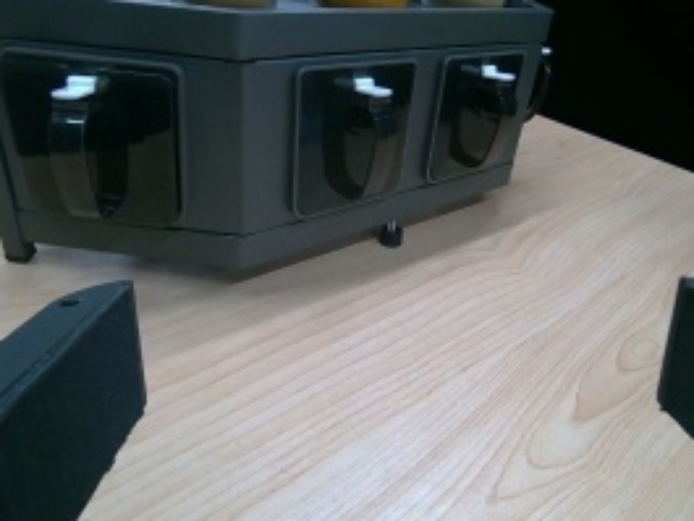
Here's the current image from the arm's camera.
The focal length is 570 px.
Give me the direct distance from the rack at (x=242, y=121) to point (x=82, y=359).
Approximately 215 mm.
Which of the two, the rack at (x=242, y=121) or point (x=61, y=446), is further from the camera?
It would be the rack at (x=242, y=121).
Given point (x=276, y=331) and point (x=650, y=260), return the one closer to the camera.
I'd say point (x=276, y=331).
